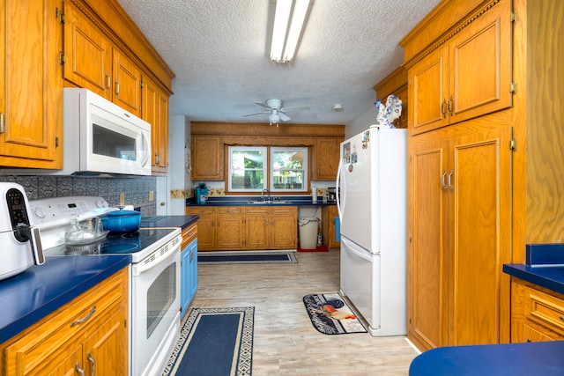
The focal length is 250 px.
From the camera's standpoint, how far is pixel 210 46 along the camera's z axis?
6.86 feet

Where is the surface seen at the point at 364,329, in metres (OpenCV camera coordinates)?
(0.70, 1.20, 2.11)

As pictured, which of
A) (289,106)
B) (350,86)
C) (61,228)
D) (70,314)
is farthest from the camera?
(289,106)

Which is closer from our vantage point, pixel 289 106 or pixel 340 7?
pixel 340 7

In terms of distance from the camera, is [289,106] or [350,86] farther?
[289,106]

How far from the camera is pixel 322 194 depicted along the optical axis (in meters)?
5.19

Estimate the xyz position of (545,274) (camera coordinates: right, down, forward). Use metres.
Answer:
(1.08, 0.35, 1.02)

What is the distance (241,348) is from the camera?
6.19 ft

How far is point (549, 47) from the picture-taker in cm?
113

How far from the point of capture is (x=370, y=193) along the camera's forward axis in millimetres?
2002

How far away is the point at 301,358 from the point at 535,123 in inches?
75.2

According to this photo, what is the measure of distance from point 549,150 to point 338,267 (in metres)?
2.92

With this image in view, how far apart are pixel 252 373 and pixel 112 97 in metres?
2.05

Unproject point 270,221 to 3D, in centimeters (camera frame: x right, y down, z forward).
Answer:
(-21, 60, 450)

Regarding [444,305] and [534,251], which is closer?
[534,251]

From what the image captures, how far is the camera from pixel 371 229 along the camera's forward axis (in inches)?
78.7

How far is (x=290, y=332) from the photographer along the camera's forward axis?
2.08m

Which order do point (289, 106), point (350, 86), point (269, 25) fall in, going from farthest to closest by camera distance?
point (289, 106) → point (350, 86) → point (269, 25)

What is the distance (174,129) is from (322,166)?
276cm

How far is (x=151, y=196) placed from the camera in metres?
2.98

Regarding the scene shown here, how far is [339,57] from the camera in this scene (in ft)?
7.43

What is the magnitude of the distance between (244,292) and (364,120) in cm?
308

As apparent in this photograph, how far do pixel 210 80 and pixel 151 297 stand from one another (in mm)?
2246
